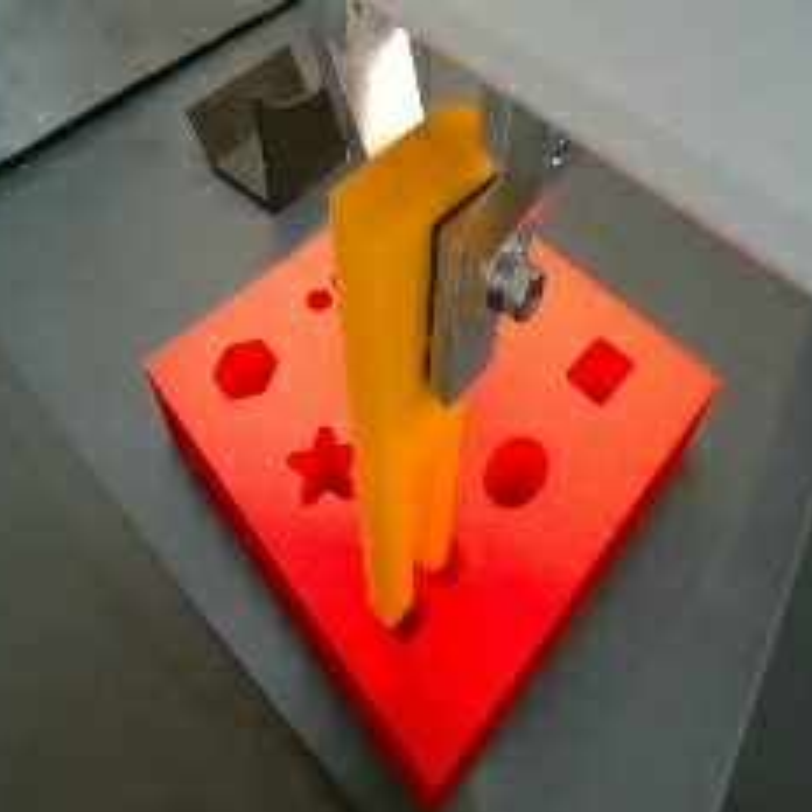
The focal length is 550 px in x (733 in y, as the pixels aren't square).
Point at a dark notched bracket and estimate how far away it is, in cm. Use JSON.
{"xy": [271, 134], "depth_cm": 41.8}
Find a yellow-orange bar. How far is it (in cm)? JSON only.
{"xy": [383, 215], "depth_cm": 10.8}
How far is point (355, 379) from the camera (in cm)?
13.9
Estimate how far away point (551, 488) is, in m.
0.27
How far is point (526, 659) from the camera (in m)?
0.23
